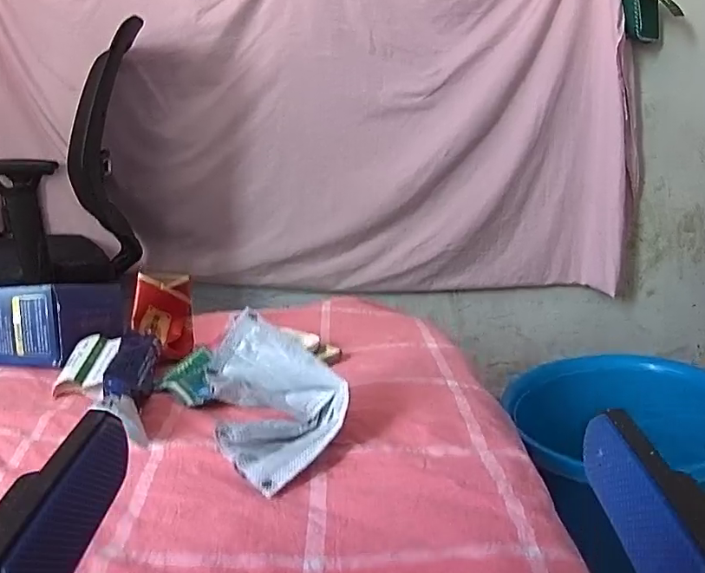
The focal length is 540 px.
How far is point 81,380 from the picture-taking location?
0.381 metres

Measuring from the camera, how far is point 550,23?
1.139 meters

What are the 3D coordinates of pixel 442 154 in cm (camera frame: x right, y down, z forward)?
(21.3, -30.9, 121.5)

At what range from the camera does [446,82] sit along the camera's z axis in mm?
1193

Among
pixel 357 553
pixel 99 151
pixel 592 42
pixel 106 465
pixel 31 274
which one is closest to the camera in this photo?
pixel 106 465

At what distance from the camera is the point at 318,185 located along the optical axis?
1.253 m

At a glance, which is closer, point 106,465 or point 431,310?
point 106,465

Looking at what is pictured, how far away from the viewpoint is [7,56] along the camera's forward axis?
3.733 ft

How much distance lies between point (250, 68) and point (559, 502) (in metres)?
1.146

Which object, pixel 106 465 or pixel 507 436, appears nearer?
pixel 106 465

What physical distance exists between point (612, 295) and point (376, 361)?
3.248ft

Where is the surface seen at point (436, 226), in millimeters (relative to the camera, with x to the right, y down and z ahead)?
(202, -143, 1265)

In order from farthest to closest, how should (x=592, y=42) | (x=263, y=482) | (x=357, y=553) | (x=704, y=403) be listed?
1. (x=592, y=42)
2. (x=704, y=403)
3. (x=263, y=482)
4. (x=357, y=553)

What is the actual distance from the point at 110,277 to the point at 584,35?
1.237 metres

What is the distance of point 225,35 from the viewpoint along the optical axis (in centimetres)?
116.8

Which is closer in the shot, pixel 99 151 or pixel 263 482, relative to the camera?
pixel 263 482

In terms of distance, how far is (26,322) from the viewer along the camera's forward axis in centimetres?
42.0

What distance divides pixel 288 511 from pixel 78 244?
1062 mm

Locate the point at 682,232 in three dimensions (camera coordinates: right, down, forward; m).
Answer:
(0.941, -0.144, 1.305)

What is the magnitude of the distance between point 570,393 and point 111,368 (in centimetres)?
47.6

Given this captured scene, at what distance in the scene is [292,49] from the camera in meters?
1.183

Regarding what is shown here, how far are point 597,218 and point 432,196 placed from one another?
0.434 m

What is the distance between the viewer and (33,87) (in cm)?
116.4
